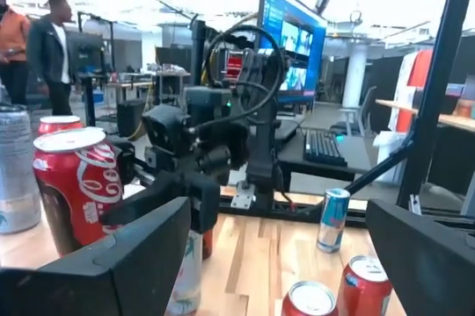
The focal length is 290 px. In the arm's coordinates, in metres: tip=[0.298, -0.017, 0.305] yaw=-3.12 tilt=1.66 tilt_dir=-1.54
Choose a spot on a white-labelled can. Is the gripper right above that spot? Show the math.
White-labelled can: at (185, 286)
Going straight down, the gripper lands: below the image
Offset right in the image ≈ -0.087 m
Offset up in the image ≈ 0.255 m
Image right, in the arm's axes = (cos(yaw), sin(yaw)) = (cos(-3.12), sin(-3.12)) = (-1.000, -0.022)
Image up, in the arm's axes = (-sin(yaw), cos(yaw)) = (0.022, -1.000)
Move = offset right × image right + offset up × image up = -0.087 × (-1.000, -0.022) + 0.255 × (0.022, -1.000) = (0.093, -0.253) m
New position = tip + move = (0.298, -0.017) + (0.093, -0.253) = (0.391, -0.270) m
Length of the move = √(0.093² + (-0.253)²) = 0.270 m
Lined up (within 0.02 m)? 0.270 ≥ 0.02, so no
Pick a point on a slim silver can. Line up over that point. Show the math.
Slim silver can: at (1, 146)
Going straight down, the gripper lands: below the image
Offset right in the image ≈ -0.296 m
Offset up in the image ≈ 0.214 m
Image right, in the arm's axes = (cos(yaw), sin(yaw)) = (cos(-3.12), sin(-3.12)) = (-1.000, -0.022)
Image up, in the arm's axes = (-sin(yaw), cos(yaw)) = (0.022, -1.000)
Move = offset right × image right + offset up × image up = -0.296 × (-1.000, -0.022) + 0.214 × (0.022, -1.000) = (0.301, -0.207) m
New position = tip + move = (0.298, -0.017) + (0.301, -0.207) = (0.599, -0.224) m
Length of the move = √(0.301² + (-0.207)²) = 0.365 m
Lined up before the move (within 0.02 m)? 0.365 ≥ 0.02, so no
